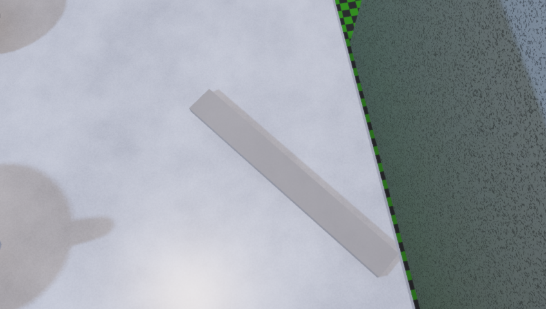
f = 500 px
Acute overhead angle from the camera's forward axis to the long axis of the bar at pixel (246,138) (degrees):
46
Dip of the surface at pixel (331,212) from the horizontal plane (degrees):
0
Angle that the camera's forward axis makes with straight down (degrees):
17
